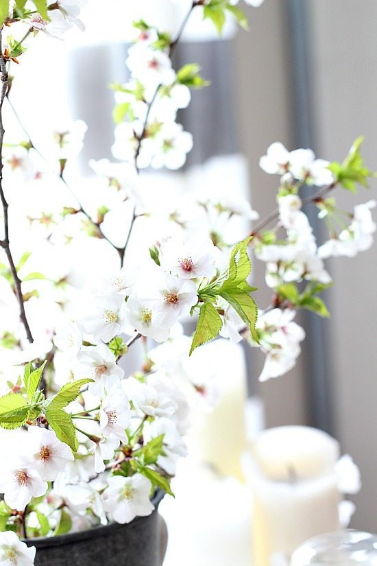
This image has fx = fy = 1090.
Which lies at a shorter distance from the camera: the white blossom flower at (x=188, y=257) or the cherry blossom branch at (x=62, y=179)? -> The white blossom flower is nearer.
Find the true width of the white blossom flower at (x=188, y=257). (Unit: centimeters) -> Close to 3.2 cm.
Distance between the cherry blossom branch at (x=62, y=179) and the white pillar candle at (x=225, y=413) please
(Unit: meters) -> Just about 0.337 m.
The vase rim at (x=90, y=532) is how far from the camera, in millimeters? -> About 719 mm from the camera.
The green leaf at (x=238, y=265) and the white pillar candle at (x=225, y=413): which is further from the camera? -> The white pillar candle lies farther out.
